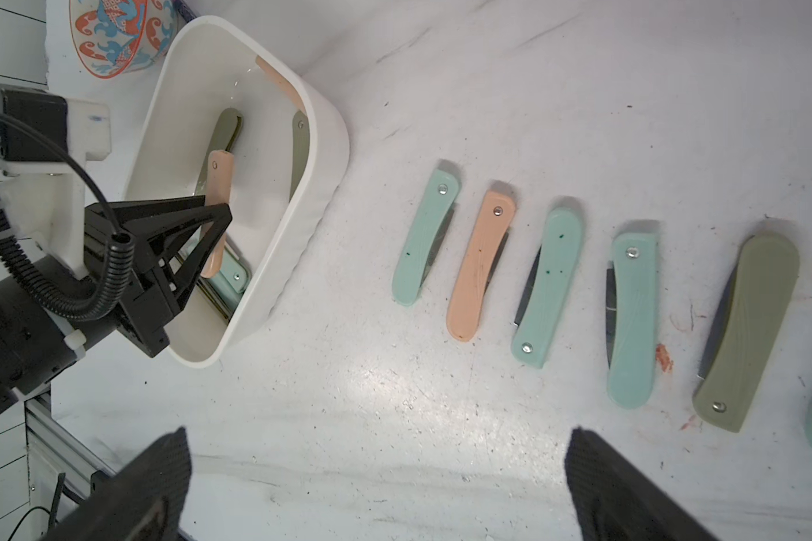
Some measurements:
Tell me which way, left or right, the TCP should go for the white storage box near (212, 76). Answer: Left.
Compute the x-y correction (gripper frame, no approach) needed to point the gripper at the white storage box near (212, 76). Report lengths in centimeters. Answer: 14 cm left and 5 cm up.
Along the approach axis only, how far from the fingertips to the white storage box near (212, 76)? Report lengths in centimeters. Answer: Around 29 cm.
